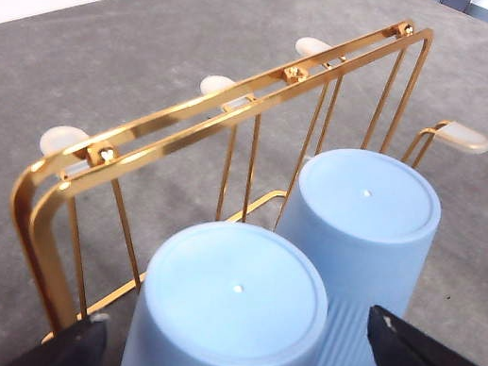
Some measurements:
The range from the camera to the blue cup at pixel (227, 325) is 12 centimeters.
